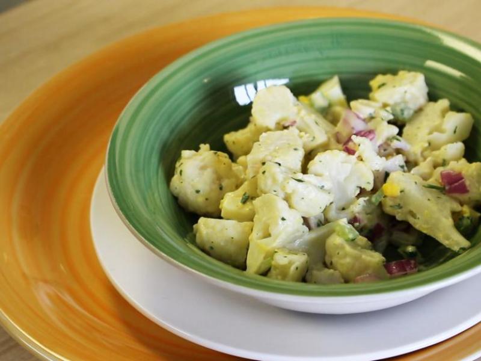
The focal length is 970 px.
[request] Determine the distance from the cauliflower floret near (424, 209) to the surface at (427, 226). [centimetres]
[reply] 0.7 cm
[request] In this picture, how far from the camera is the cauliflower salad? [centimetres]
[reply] 37.9 cm
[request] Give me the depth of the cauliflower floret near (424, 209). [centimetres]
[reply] 37.3 cm
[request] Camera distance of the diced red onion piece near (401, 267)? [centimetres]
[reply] 36.3 cm
